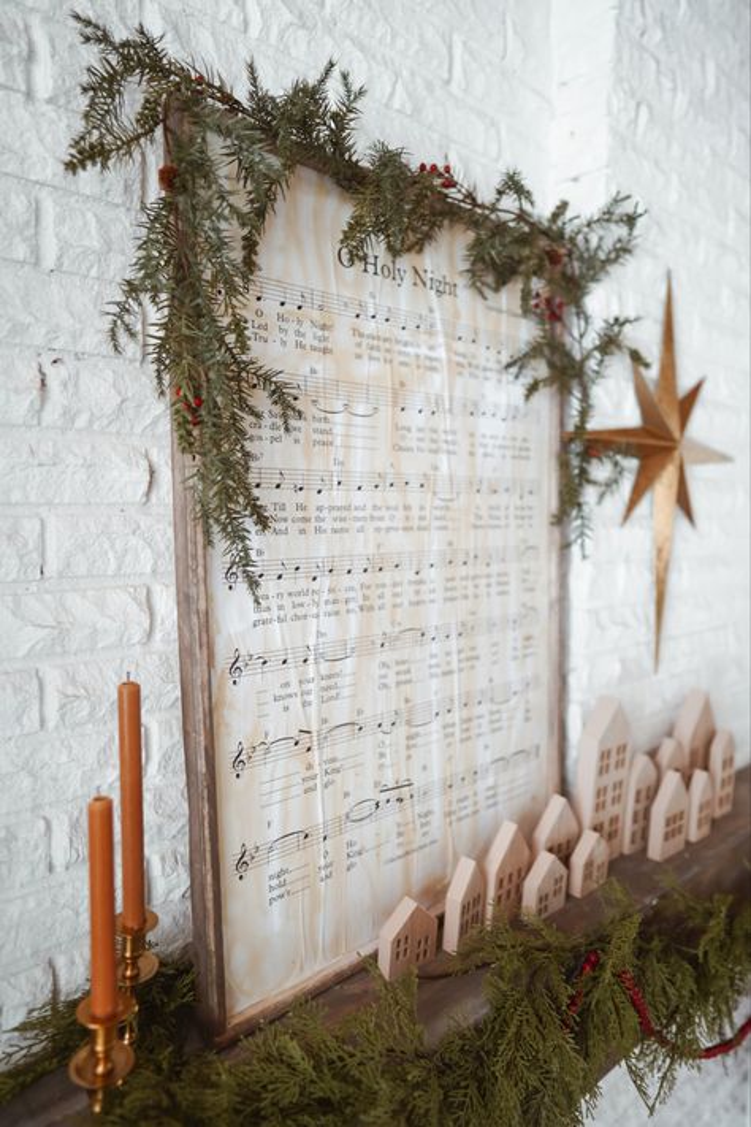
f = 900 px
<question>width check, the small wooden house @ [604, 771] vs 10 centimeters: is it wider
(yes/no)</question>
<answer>no</answer>
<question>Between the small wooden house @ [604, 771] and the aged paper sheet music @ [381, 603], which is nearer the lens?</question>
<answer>the aged paper sheet music</answer>
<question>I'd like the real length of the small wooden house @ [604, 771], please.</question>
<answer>roughly 20.1 centimeters</answer>
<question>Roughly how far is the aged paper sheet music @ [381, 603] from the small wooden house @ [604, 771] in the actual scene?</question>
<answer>roughly 40.2 centimeters</answer>
